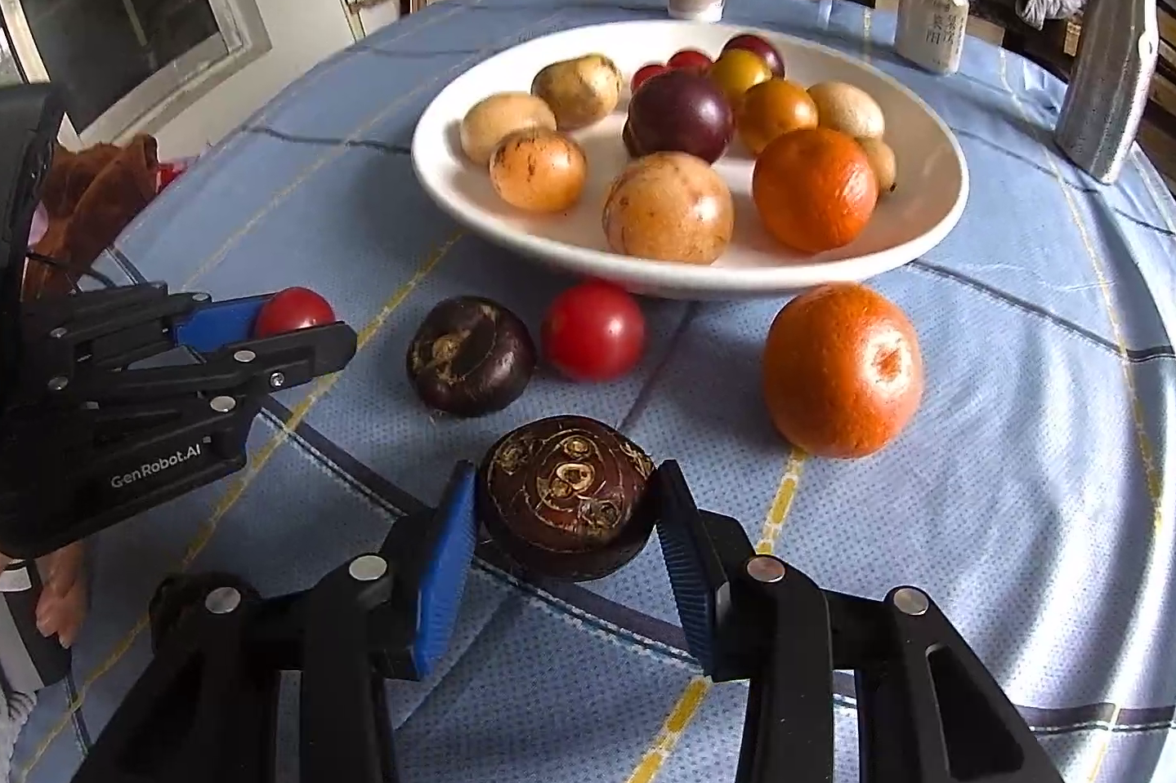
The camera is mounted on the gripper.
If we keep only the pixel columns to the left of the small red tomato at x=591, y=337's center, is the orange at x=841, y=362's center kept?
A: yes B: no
B
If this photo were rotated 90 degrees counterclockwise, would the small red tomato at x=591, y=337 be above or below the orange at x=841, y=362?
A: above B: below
B
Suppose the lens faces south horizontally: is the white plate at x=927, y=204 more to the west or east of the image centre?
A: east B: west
B
